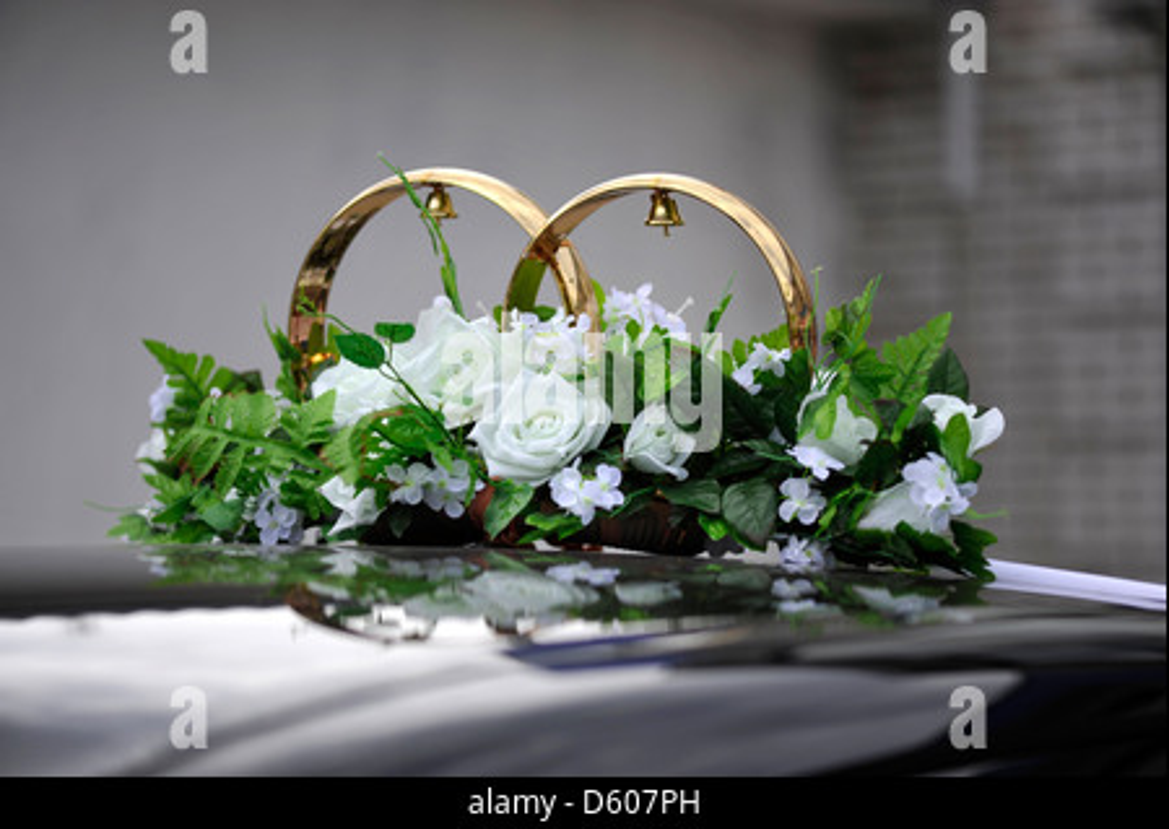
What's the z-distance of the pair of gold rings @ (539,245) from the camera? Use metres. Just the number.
1.50
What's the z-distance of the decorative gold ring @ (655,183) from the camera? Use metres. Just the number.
1.45
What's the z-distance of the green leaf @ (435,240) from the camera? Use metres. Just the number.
1.52
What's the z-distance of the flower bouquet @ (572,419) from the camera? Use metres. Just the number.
1.33
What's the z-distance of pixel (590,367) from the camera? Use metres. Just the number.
1.36
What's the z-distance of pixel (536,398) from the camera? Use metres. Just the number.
1.34
